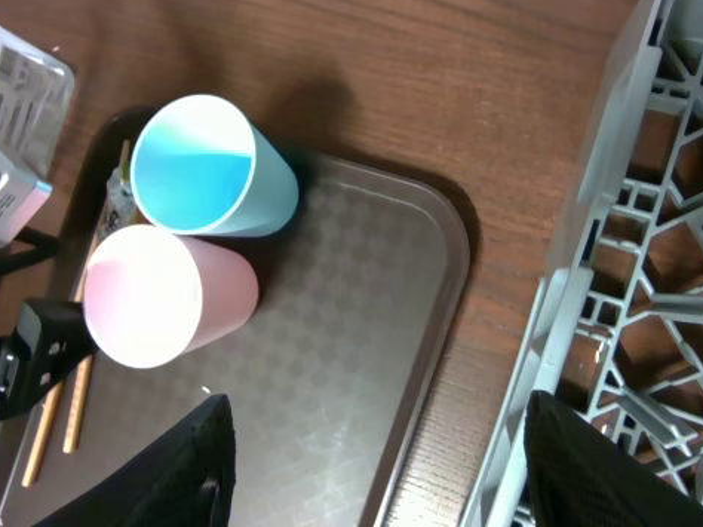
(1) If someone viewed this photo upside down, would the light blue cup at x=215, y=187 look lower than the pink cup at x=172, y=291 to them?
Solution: yes
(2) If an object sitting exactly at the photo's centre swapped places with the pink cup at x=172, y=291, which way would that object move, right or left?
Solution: left
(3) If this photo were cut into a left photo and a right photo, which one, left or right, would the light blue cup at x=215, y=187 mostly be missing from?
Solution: right
